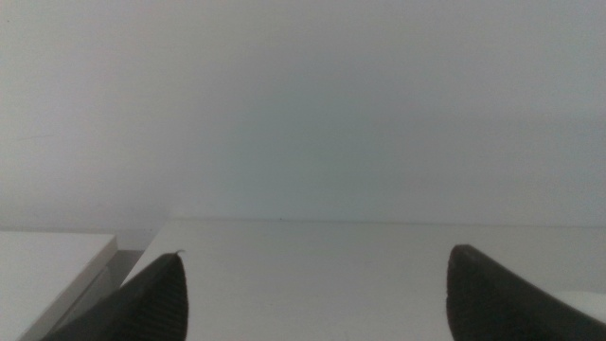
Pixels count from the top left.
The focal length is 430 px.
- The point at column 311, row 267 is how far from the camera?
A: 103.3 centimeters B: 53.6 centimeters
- B
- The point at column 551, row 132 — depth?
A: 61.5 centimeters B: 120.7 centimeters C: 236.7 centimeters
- A
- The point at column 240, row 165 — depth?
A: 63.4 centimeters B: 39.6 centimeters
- A
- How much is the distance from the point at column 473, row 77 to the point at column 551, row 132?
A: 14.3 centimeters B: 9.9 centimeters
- A
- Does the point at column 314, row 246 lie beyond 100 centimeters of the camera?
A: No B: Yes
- A
